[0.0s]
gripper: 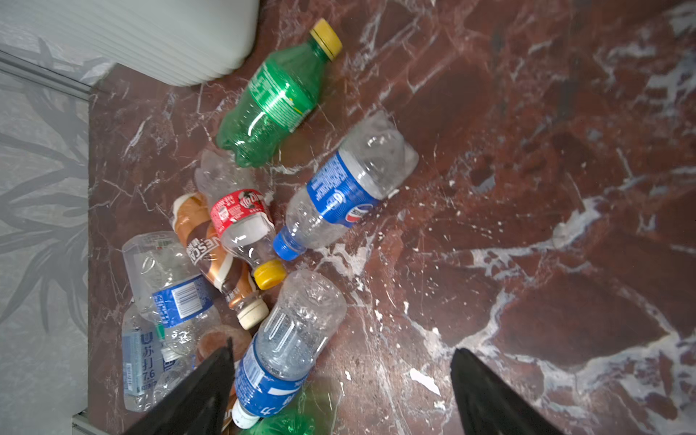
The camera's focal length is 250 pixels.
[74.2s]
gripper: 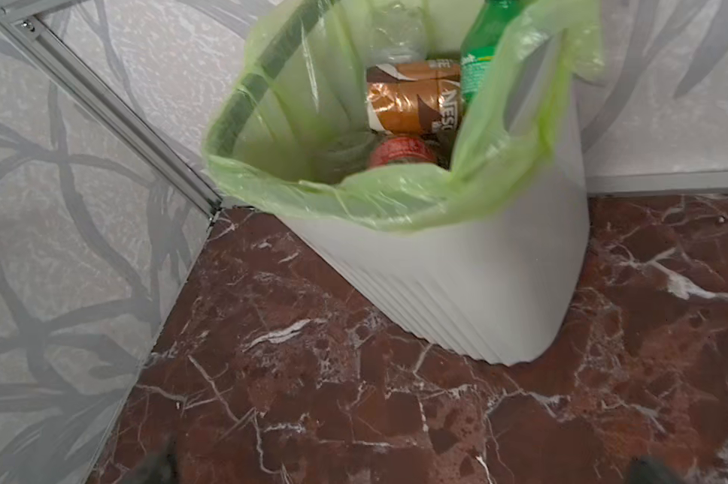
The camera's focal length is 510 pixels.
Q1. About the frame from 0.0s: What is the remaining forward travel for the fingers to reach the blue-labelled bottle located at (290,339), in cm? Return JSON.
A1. {"answer_cm": 8.0}

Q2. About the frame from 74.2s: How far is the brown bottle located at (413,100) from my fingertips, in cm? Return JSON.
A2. {"answer_cm": 33.2}

